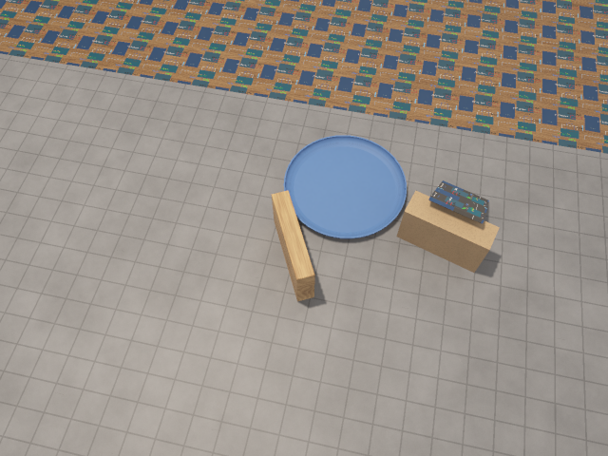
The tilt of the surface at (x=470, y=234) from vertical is 89 deg.
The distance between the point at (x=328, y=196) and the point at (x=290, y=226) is 12.1 centimeters.
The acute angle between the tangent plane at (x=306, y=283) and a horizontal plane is 90 deg.
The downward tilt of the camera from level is 61 deg.
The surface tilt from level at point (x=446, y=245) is 90 deg.
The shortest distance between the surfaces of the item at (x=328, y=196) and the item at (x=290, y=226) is 0.5 centimeters.
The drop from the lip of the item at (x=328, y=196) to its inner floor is 1.0 centimeters.
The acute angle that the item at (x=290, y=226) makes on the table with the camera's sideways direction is 74 deg.
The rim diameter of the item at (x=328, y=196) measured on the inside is 16.9 centimeters.
